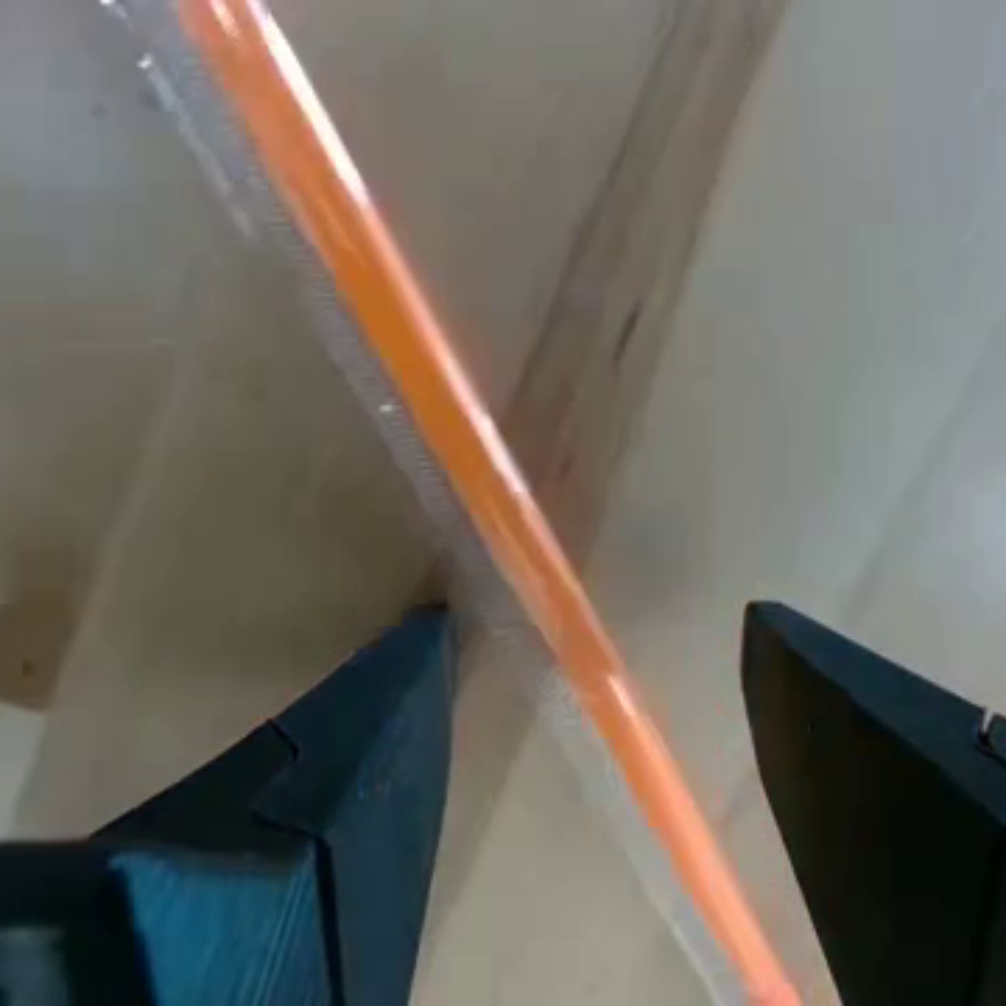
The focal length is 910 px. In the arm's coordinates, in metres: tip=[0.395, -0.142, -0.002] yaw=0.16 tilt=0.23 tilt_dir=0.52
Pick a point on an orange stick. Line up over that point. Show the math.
Orange stick: at (297, 177)
Spot straight below the gripper: (605, 631)
Gap right in the image ≈ -0.034 m
Gap up in the image ≈ 0.054 m
Image right, in the arm's axes = (cos(yaw), sin(yaw)) = (cos(0.16), sin(0.16)) = (0.987, 0.159)
Image up, in the arm's axes = (-sin(yaw), cos(yaw)) = (-0.159, 0.987)
Move = gap right × image right + gap up × image up = -0.034 × (0.987, 0.159) + 0.054 × (-0.159, 0.987) = (-0.042, 0.048) m
Goal = tip + move = (0.395, -0.142) + (-0.042, 0.048) = (0.353, -0.094) m
Length of the move = √((-0.042)² + 0.048²) = 0.064 m
Lined up before moving (within 0.02 m)? 0.064 ≥ 0.02, so no
